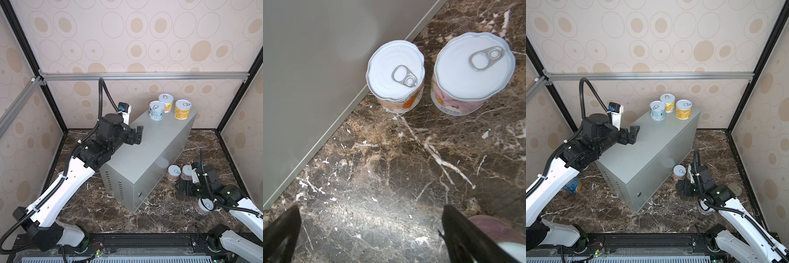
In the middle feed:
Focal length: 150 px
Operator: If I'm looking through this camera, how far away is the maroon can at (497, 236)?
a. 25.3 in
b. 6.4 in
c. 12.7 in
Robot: b
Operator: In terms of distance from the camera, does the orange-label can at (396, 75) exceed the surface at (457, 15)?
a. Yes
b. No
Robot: b
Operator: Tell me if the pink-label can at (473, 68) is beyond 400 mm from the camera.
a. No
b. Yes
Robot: a
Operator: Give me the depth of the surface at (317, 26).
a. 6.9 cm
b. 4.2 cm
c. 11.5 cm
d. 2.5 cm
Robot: c
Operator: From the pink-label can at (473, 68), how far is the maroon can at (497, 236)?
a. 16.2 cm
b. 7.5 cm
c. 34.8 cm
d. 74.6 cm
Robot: a
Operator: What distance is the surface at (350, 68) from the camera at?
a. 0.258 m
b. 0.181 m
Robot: b
